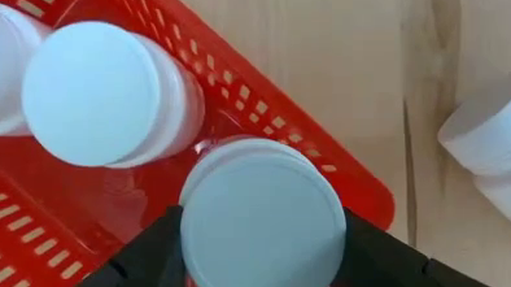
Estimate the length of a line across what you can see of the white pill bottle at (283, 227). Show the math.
True span ≈ 3.5 cm
Endpoints: (180, 227), (345, 227)
Apparent span = 345 − 180 = 165 px
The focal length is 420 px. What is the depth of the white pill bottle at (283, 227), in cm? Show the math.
Depth = focal length × true span / apparent span = 420 × 3.5 / 165 = 8.9 cm
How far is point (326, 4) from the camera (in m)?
0.167
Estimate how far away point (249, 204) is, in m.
0.088
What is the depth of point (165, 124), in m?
0.110
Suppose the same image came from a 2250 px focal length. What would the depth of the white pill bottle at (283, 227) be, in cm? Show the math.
Depth = focal length × true span / apparent span = 2250 × 3.5 / 165 = 47.7 cm
